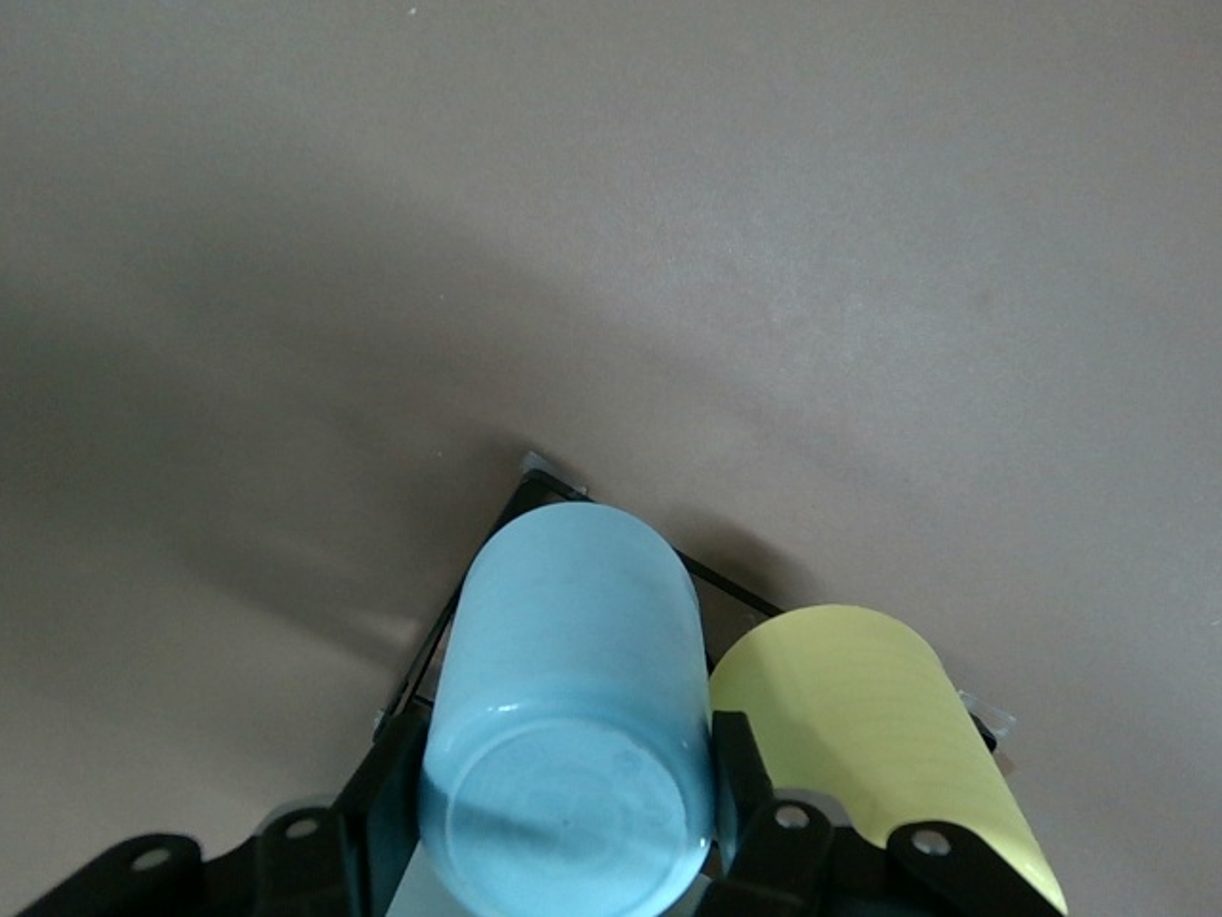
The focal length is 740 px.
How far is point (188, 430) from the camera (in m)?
0.278
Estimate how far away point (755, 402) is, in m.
0.284
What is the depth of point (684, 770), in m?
0.133
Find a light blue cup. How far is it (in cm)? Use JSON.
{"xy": [566, 788], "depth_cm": 13.1}
